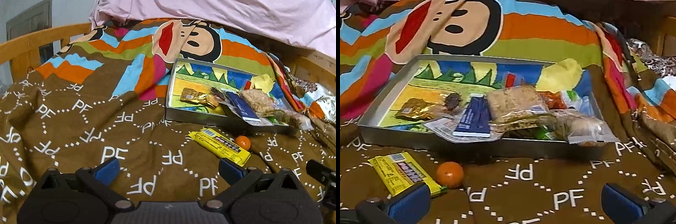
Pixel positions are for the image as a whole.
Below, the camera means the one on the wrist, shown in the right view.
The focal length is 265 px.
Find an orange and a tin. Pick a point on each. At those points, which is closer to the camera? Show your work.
Orange: pixel (450, 175), depth ~ 28.9 cm
Tin: pixel (382, 132), depth ~ 33.9 cm
Depths: 28.9 < 33.9
Closer: orange
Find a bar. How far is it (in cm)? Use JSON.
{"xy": [407, 172], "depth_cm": 27.6}
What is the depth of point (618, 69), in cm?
53.9
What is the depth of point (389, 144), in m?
0.349
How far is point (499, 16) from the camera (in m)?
0.640
